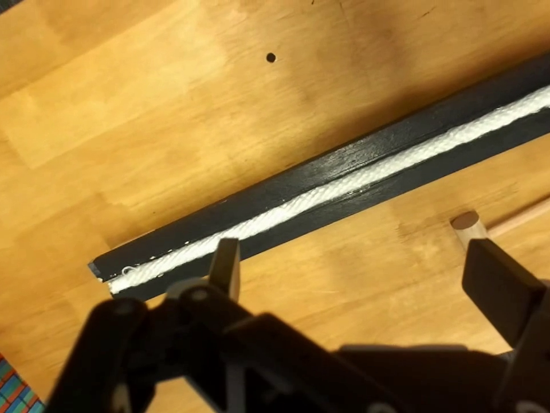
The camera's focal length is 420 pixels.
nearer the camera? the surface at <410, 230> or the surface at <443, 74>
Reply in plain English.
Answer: Looking at the surface at <410, 230> and the surface at <443, 74>, what sits nearer the lens is the surface at <443, 74>.
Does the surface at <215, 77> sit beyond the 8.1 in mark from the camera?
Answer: Yep
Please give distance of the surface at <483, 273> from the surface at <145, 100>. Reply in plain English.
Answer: As the crow flies, the surface at <483, 273> to the surface at <145, 100> is 15.3 in.
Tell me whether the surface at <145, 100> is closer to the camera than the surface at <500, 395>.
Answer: Nope
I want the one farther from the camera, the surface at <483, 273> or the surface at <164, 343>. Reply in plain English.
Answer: Between the surface at <483, 273> and the surface at <164, 343>, the one lying at greater depth is the surface at <483, 273>.
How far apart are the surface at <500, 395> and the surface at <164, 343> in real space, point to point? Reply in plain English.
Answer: A string stretched from the surface at <500, 395> to the surface at <164, 343> would measure 3.1 in.
